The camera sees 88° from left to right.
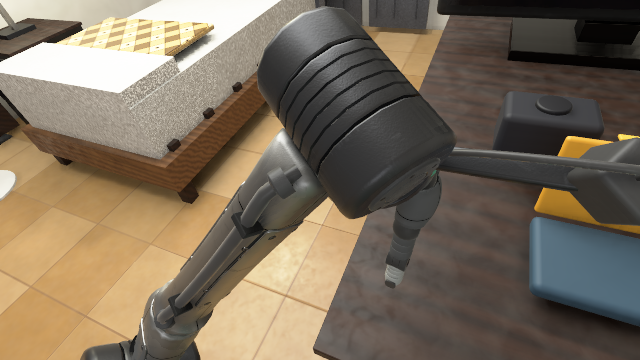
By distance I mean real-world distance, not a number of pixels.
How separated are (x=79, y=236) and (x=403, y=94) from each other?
2178 mm

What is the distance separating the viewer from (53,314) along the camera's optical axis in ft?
4.86

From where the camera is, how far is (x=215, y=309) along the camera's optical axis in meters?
1.42

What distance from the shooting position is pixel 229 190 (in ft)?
6.32

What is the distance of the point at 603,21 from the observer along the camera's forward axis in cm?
85.7

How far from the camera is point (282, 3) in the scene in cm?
237.6

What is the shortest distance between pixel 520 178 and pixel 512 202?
0.51 meters

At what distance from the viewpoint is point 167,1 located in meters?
2.63

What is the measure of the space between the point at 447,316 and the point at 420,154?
1.417 ft

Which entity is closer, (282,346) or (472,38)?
(472,38)

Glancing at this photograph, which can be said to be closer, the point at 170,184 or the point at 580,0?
the point at 580,0

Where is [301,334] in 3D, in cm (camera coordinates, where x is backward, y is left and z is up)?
(-130.7, 7.3, -61.1)

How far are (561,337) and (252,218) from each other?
478 mm

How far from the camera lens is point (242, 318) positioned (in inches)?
54.24

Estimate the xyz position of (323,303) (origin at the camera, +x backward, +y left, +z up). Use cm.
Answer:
(-138.7, -1.5, -51.8)

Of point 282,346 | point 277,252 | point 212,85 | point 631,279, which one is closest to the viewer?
point 631,279

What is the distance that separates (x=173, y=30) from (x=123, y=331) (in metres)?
1.59

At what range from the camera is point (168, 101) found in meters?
1.65

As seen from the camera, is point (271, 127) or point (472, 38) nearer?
point (472, 38)

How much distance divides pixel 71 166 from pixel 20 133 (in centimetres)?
84.2

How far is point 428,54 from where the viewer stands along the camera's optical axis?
285.3cm

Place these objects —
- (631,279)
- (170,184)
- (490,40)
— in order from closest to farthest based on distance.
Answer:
(631,279), (490,40), (170,184)

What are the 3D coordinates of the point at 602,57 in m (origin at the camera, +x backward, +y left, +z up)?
(-0.833, -0.712, 0.309)
